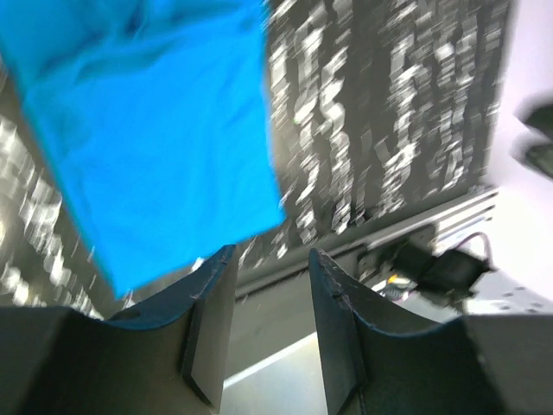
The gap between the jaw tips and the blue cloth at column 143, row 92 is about 209 mm.
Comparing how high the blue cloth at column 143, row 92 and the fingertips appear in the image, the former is higher.
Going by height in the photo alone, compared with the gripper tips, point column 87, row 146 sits higher.
